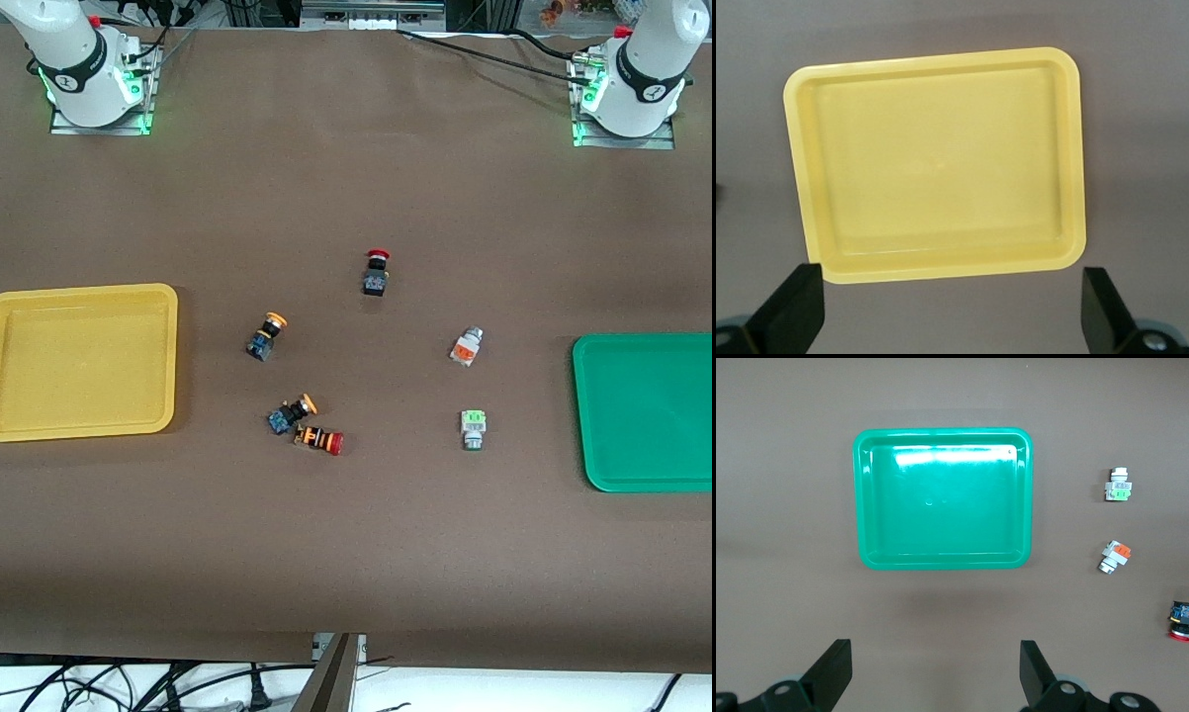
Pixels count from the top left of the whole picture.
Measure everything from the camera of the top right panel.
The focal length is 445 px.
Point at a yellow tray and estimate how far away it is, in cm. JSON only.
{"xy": [937, 165], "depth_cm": 53.7}
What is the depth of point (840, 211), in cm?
54.9
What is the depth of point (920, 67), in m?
0.49
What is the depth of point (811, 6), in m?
0.51
